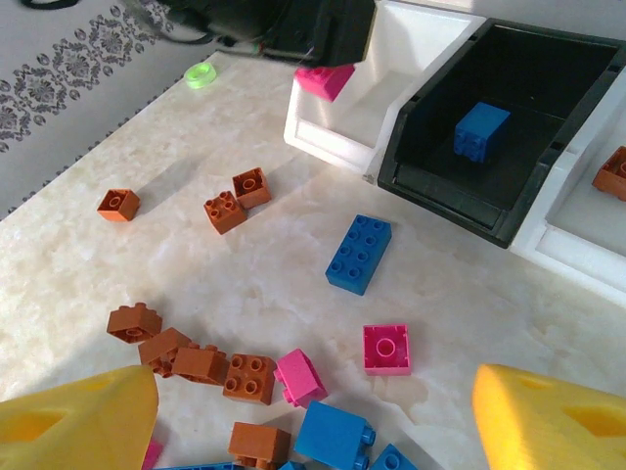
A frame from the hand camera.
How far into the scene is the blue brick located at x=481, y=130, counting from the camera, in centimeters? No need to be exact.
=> 34 centimeters.
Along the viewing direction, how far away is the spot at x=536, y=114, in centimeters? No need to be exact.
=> 37 centimeters.
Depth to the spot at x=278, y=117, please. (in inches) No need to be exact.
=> 19 inches.
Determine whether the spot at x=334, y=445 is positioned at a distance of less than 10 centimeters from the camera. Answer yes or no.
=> No.
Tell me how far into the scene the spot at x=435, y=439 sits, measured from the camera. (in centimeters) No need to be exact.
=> 25 centimeters.
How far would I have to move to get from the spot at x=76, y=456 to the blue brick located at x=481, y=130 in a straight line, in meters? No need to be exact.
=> 0.36 meters.
